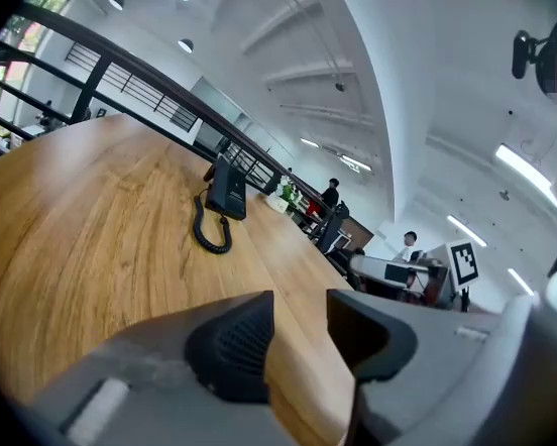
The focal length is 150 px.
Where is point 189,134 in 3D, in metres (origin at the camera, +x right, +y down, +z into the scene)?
(-2.635, -2.488, 3.722)

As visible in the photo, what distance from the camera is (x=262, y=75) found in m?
3.485

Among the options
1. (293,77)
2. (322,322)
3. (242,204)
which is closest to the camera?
(322,322)

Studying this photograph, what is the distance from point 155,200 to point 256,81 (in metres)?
5.572

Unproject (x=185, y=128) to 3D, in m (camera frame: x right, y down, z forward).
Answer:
(-2.904, -2.794, 3.824)

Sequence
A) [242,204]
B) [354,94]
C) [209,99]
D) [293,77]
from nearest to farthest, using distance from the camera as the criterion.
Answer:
[242,204]
[354,94]
[293,77]
[209,99]

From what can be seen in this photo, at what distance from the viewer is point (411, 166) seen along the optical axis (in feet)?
7.366

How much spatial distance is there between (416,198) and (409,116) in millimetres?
3339

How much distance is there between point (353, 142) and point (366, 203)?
2.077 m

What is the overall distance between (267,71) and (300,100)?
4.252 ft

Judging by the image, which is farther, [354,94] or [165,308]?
[354,94]

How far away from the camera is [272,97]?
4216 millimetres

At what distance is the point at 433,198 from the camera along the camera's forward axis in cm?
290.8

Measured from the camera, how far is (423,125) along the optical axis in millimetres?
1591

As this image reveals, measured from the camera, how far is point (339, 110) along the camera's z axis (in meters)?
2.860

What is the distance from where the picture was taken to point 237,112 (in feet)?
14.167

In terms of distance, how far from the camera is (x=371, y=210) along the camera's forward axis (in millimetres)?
4459

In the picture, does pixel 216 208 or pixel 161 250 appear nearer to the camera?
pixel 161 250

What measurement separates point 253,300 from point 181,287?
0.145m

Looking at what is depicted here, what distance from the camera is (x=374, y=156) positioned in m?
3.316

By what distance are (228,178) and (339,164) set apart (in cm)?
545.4

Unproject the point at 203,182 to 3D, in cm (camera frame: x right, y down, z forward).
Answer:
(-25.7, -13.5, 48.5)

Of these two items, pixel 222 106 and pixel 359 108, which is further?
pixel 222 106
